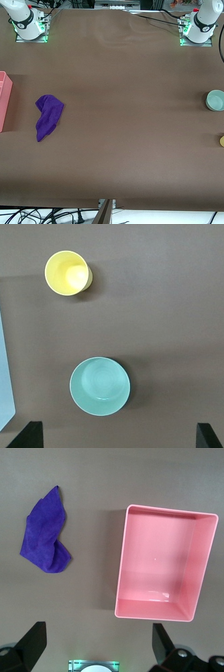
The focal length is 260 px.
What depth would a depth sensor at the camera report for the bowl at (100,385)?
56.5 cm
If I'm looking through this camera, how far away is the spot at pixel (137,445)?
58.4 cm
Find the real distance, not the image one, between the bowl at (100,385) and the spot at pixel (127,414).
9.0 cm
If you measured straight from the spot at pixel (174,412) to the spot at pixel (155,424) with a ruler, what would you get?
5.0 cm
